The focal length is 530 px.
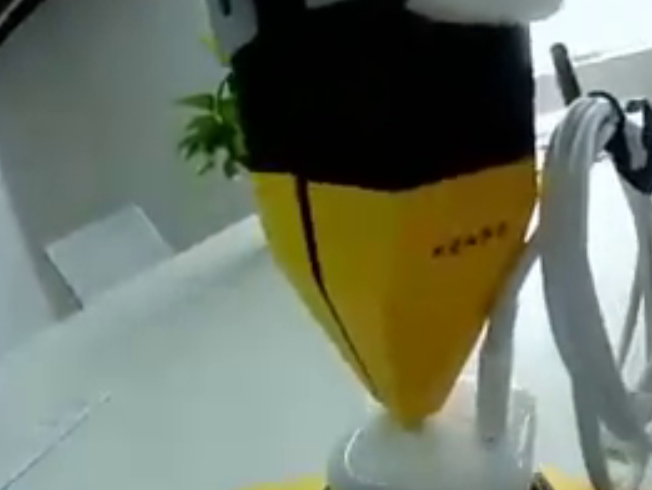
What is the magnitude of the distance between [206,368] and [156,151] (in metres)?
2.54

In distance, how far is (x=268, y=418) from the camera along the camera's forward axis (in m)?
0.29

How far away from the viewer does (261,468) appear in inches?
9.38

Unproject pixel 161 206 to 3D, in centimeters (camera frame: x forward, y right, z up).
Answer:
(281.9, -91.9, 20.6)

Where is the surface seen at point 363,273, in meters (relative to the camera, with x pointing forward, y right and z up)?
(0.075, 0.005, -0.004)

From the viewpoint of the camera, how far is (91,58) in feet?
9.00

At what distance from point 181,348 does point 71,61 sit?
2.98 m

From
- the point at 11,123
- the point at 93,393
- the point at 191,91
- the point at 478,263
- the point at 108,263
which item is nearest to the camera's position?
the point at 478,263

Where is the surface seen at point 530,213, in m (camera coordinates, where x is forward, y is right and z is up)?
(0.075, 0.031, 0.005)

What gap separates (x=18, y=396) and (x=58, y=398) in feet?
0.40

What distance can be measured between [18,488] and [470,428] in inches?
13.97

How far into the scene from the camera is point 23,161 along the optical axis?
10.431 ft

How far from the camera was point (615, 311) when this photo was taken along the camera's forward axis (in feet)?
0.79

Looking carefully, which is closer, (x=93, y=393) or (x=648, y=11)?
(x=93, y=393)

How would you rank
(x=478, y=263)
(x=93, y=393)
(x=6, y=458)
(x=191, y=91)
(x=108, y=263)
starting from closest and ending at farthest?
1. (x=478, y=263)
2. (x=6, y=458)
3. (x=93, y=393)
4. (x=108, y=263)
5. (x=191, y=91)

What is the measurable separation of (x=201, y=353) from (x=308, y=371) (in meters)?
0.15

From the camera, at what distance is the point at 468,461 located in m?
0.08

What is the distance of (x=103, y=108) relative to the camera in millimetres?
2796

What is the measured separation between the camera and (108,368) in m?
0.51

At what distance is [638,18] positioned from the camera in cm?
173.3

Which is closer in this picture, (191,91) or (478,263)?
(478,263)

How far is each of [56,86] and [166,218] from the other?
117.6cm

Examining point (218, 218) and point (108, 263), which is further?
point (218, 218)
